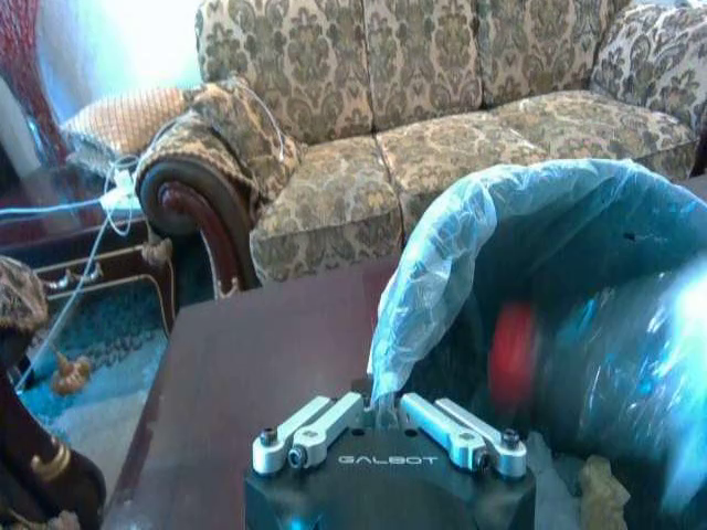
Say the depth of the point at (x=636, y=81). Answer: 149 cm
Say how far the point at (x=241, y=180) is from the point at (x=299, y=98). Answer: 54 cm
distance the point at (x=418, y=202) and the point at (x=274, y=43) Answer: 88 cm
